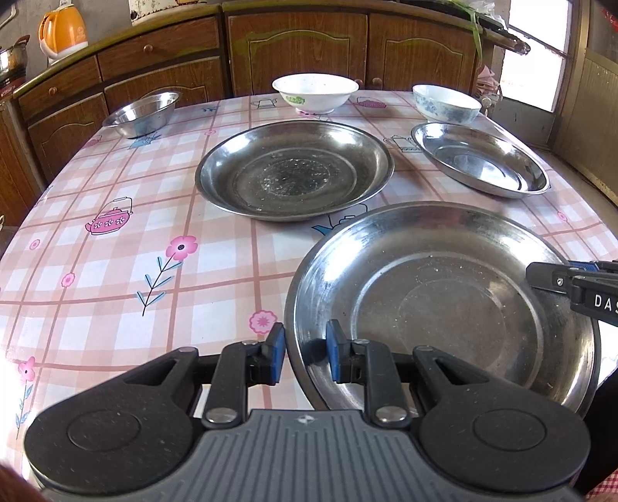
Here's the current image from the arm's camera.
Prompt: Does the camera see the spot at (389, 184) from a shorter distance than the spot at (181, 121)? Reply YES or NO.
Response: YES

Prompt: In terms of distance from the camera, does the spot at (441, 173) exceed the spot at (512, 73)? Reply YES or NO.
Response: NO

Prompt: Depth reading at the spot at (532, 248)? (Unit: m) A rough figure will do.
Response: 0.17 metres

Prompt: hey which is further back, the spot at (470, 306) or the spot at (238, 174)
Response: The spot at (238, 174)

